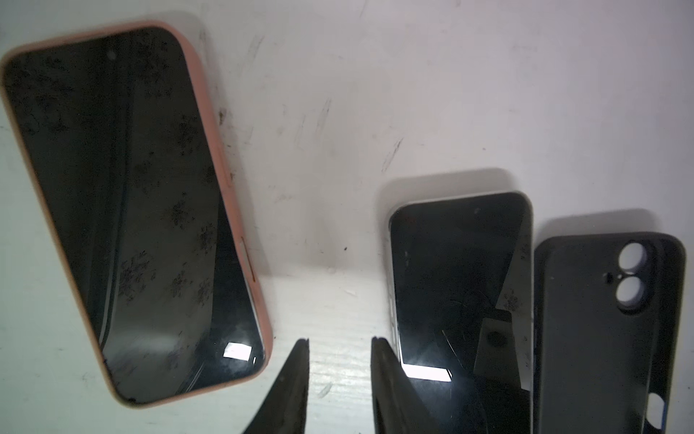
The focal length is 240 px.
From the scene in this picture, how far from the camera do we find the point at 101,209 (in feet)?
0.34

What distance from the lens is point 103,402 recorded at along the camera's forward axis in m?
0.12

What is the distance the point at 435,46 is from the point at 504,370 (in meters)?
0.16

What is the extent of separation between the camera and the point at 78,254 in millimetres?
104

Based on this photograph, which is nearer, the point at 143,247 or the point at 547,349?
the point at 143,247

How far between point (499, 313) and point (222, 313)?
13.6 centimetres

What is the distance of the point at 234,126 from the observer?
4.46 inches

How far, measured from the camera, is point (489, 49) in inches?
4.65

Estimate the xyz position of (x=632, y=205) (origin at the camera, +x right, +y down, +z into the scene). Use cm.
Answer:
(15.7, -0.4, 13.2)

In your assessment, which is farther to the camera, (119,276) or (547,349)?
(547,349)

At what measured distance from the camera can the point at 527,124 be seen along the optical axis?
123mm

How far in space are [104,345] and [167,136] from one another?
92 millimetres

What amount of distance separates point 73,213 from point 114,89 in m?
0.05

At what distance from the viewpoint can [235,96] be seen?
11.2cm

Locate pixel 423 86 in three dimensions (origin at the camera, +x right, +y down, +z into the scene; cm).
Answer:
(3.9, -5.8, 11.8)

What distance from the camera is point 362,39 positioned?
0.372ft

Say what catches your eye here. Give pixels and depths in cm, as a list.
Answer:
- bare black phone (457, 282): 12.0 cm
- empty black case (600, 331): 13.4 cm
